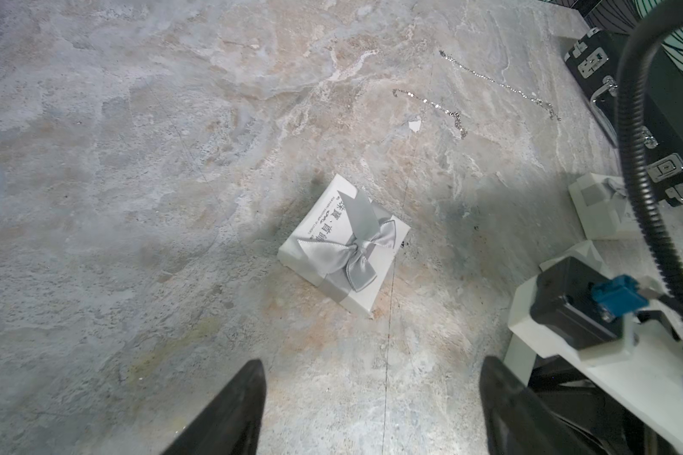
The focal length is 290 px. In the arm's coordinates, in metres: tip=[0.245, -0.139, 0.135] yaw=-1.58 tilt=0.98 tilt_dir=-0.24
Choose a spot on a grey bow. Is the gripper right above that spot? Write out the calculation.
Grey bow: pixel (345, 248)
Where the gripper would land: (313, 364)
Gap right in the image: about 0.010 m
Gap up in the image: about 0.068 m
Image right, in the arm's axes = (cos(yaw), sin(yaw)) = (cos(-1.58), sin(-1.58)) = (-0.009, -1.000)
Image up, in the arm's axes = (-sin(yaw), cos(yaw)) = (1.000, -0.009)
Move = gap right * image right + gap up * image up = 0.010 * (-0.009, -1.000) + 0.068 * (1.000, -0.009) = (0.068, -0.011) m
New position = tip + move = (0.245, -0.139) + (0.068, -0.011) = (0.313, -0.150) m
Length of the move = sqrt(0.068^2 + (-0.011)^2) = 0.069 m
Lined up (within 0.02 m)? 0.069 >= 0.02, so no
